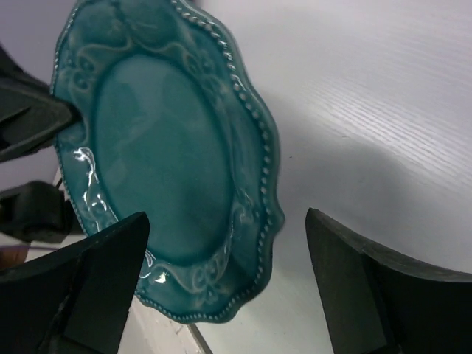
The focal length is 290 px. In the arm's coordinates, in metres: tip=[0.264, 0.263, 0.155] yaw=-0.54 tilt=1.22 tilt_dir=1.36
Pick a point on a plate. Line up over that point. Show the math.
Plate: pixel (174, 141)
Spot straight below the gripper: (232, 217)
Error right in the image ≈ -0.031 m
Error up in the image ≈ 0.044 m
Image right, in the arm's axes = (cos(yaw), sin(yaw)) = (cos(-0.54), sin(-0.54)) = (0.858, -0.514)
Image up, in the arm's axes = (-sin(yaw), cos(yaw)) = (0.514, 0.858)
Move = error right * image right + error up * image up = -0.031 * (0.858, -0.514) + 0.044 * (0.514, 0.858) = (-0.004, 0.054) m
New position = tip + move = (0.264, 0.263) + (-0.004, 0.054) = (0.260, 0.317) m
Length of the move = sqrt((-0.004)^2 + 0.054^2) = 0.054 m
Already lined up (within 0.02 m)? 0.054 >= 0.02, so no
